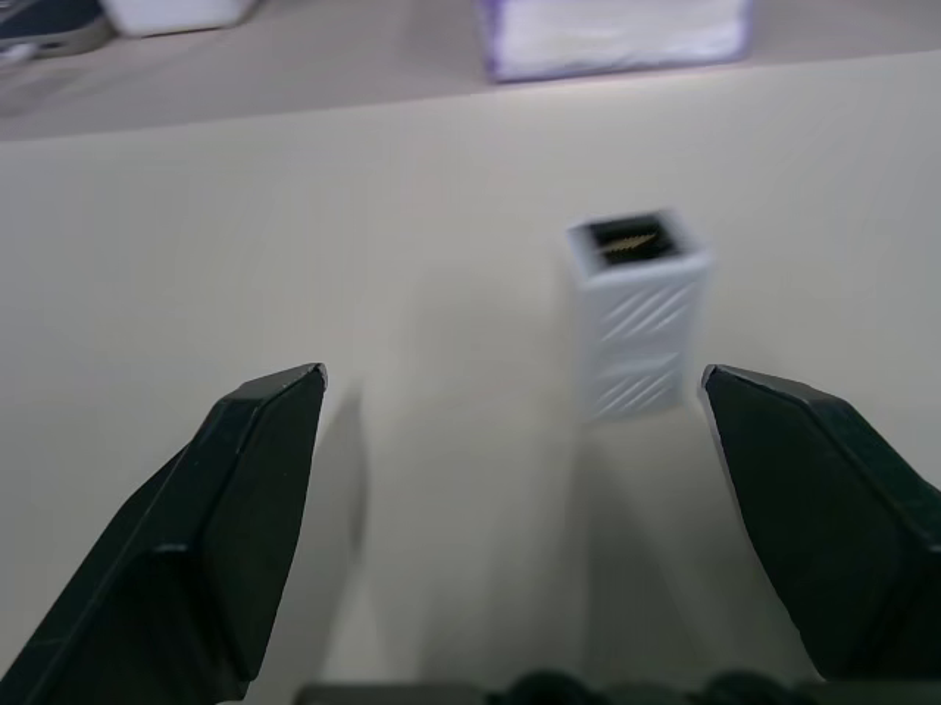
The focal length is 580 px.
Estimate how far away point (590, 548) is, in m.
0.095
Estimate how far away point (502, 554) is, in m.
0.096
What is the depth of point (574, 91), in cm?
22.2
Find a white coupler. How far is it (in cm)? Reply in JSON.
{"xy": [637, 315], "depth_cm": 9.9}
